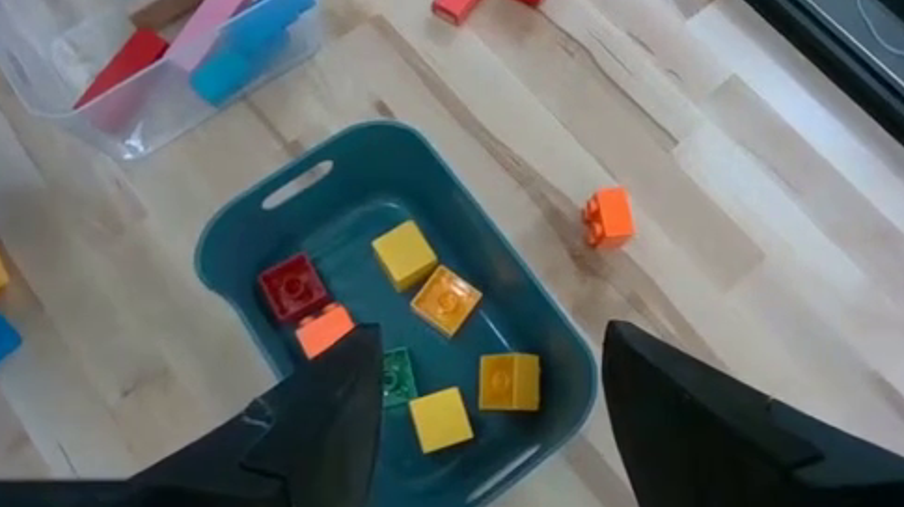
Slicing the image top to bottom at a point between the yellow block @ (438, 411) and the orange block @ (608, 219), would the orange block @ (608, 219) be in the right or left half?
Right.
From the camera's view, which side of the orange block @ (608, 219) should you push, right or left, to slide it toward the yellow block @ (438, 411)?
Right.
